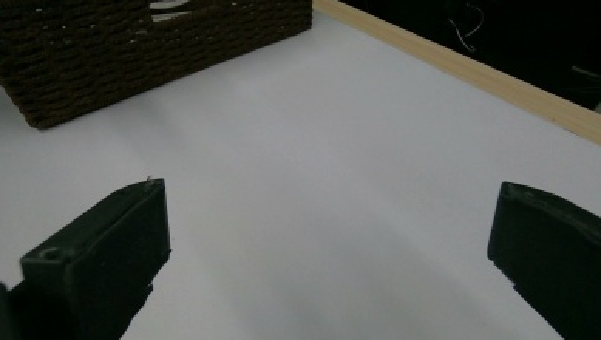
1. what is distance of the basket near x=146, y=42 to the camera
35.9 cm
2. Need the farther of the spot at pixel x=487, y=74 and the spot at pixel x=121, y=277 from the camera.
the spot at pixel x=487, y=74
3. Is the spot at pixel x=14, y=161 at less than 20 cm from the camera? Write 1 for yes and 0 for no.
0
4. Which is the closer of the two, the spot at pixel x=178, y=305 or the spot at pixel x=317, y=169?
the spot at pixel x=178, y=305
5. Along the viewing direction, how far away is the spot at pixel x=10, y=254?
25.0 cm
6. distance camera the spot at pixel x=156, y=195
8.1 cm
